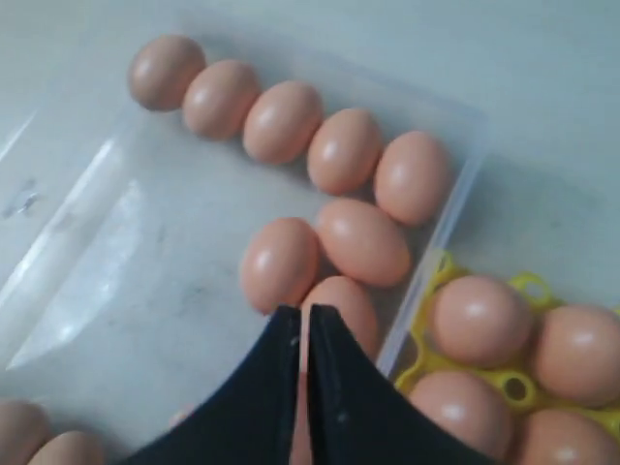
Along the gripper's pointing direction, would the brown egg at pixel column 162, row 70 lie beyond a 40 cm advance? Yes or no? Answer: No.
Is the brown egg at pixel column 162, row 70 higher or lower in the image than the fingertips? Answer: Higher.
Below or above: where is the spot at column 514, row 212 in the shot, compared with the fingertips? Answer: Above.
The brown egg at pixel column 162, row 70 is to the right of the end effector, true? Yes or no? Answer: No.
